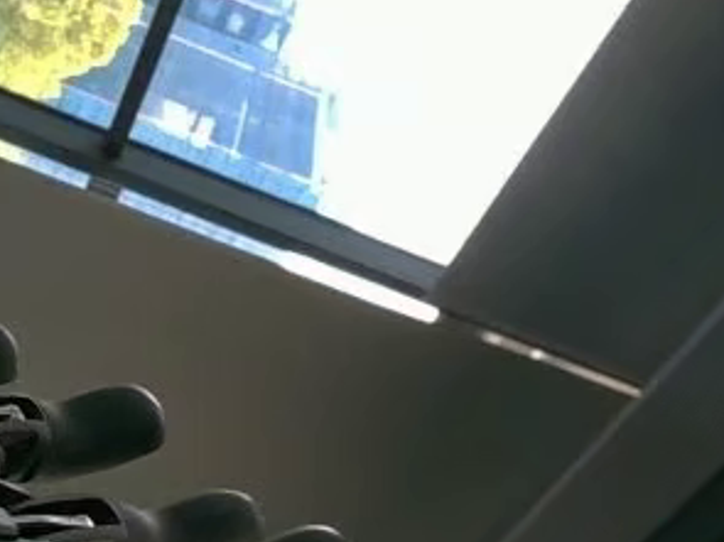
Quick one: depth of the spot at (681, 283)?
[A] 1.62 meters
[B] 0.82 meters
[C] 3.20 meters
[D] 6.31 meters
C
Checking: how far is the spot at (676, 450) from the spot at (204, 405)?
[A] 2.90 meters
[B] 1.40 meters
B
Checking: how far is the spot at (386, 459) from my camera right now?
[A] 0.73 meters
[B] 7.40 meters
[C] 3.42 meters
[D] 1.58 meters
C
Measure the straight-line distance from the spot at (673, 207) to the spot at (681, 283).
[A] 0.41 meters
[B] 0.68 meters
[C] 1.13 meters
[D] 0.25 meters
D
